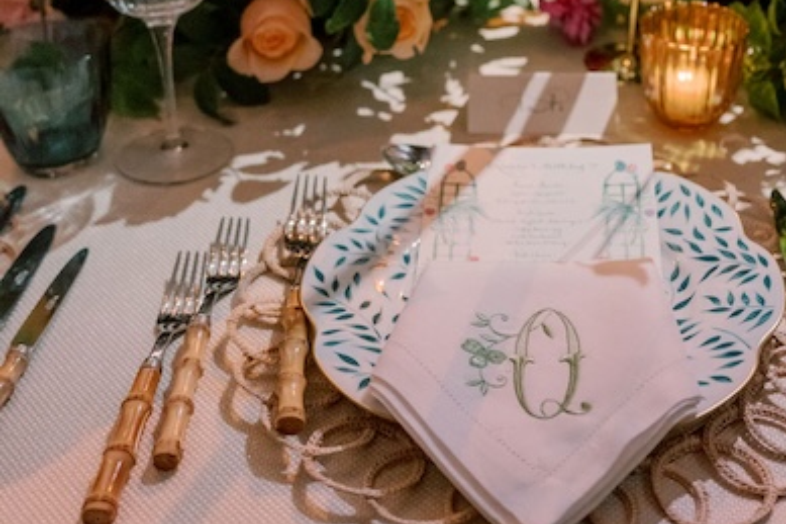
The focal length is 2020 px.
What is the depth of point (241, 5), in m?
1.420
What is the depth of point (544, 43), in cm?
152.7
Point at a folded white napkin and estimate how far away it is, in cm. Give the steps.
Pixel: (536, 385)
Edges: (374, 393), (690, 373)
Apparent span = √((690 − 374)² + (393 − 373)²) = 317 px
True span ≈ 16.9 cm
Depth = focal length × true span / apparent span = 2020 × 16.9 / 317 = 107.7 cm
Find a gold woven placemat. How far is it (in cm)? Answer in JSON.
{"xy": [629, 520], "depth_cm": 102.2}
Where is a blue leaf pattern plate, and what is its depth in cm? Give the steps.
Pixel: (692, 272)
Edges: (304, 284), (780, 288)
Apparent span = √((780 − 304)² + (288 − 284)²) = 476 px
True span ≈ 27.7 cm
Depth = focal length × true span / apparent span = 2020 × 27.7 / 476 = 117.6 cm
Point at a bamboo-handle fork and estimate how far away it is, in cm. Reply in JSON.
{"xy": [142, 393], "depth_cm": 108.5}
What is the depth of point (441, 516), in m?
1.026
